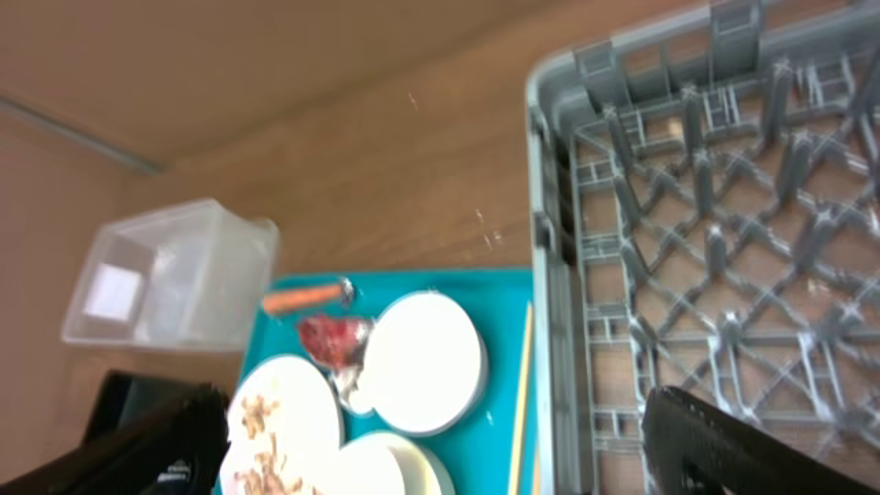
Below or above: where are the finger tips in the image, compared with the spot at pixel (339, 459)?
In the image, the finger tips are above the spot at pixel (339, 459).
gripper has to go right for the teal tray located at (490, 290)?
Yep.
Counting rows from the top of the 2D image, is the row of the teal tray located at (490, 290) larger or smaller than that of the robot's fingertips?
The row number is smaller for the teal tray located at (490, 290).
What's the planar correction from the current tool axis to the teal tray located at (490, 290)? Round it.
The alignment correction needed for the teal tray located at (490, 290) in the gripper's frame is 5 cm to the right and 15 cm down.
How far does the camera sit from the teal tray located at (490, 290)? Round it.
Along the camera's viewing axis, the teal tray located at (490, 290) is 44 cm out.
